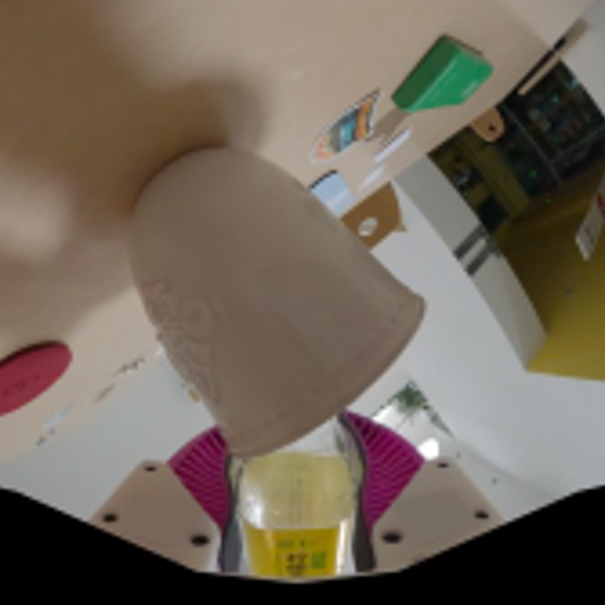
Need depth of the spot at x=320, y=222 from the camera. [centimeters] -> 10.3 cm
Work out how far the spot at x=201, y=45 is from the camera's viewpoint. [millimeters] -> 69 mm
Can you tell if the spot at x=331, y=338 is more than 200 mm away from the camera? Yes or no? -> No
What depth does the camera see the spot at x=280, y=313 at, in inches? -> 3.5 in
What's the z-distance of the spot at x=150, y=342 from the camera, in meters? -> 0.367 m
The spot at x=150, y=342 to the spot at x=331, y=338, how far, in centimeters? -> 34.7 cm
